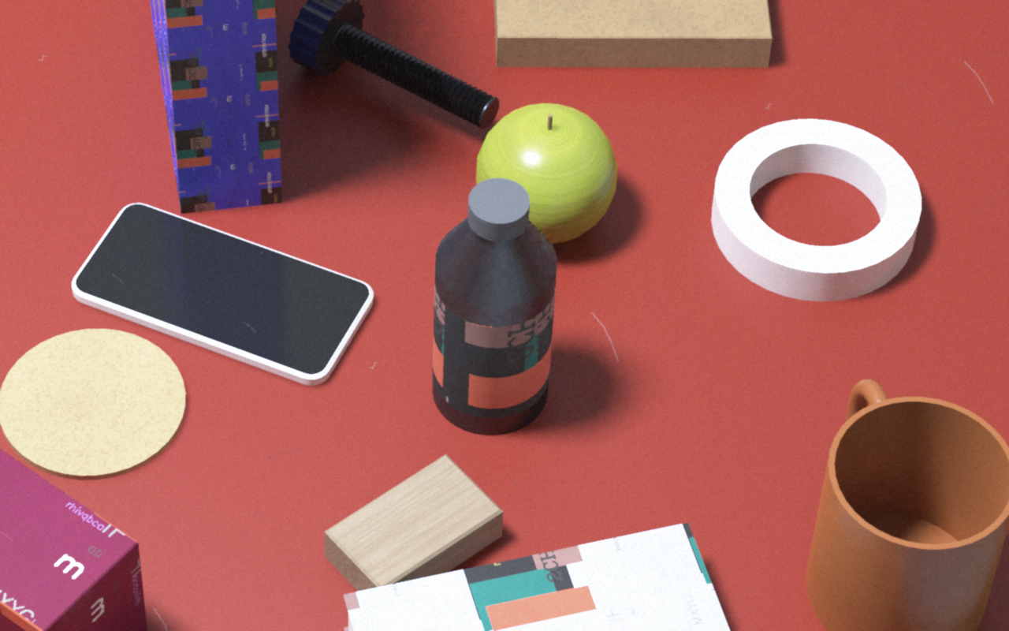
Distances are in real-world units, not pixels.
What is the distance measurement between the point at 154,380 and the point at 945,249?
439 millimetres

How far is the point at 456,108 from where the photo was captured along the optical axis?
166.8 centimetres

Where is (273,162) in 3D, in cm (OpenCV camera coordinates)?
(-12.5, -8.3, 162.5)

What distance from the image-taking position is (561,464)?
5.064 feet

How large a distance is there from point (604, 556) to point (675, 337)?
173 millimetres

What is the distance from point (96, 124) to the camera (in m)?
1.69

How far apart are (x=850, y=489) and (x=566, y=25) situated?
1.182ft

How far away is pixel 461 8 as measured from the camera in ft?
5.76

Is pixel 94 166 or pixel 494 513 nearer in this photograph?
pixel 494 513

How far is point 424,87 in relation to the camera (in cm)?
167.5

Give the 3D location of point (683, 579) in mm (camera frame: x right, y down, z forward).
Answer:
(87, 129, 1464)

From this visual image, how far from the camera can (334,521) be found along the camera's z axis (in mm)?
1516

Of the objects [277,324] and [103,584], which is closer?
[103,584]

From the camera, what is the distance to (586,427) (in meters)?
1.56

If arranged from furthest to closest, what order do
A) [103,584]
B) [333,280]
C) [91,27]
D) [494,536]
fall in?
[91,27], [333,280], [494,536], [103,584]

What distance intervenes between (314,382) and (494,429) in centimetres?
9.9

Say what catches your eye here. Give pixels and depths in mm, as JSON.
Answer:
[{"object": "bottle", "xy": [493, 314], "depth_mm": 1478}, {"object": "mug", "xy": [910, 497], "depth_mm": 1513}]

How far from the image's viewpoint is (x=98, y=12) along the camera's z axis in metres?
1.74
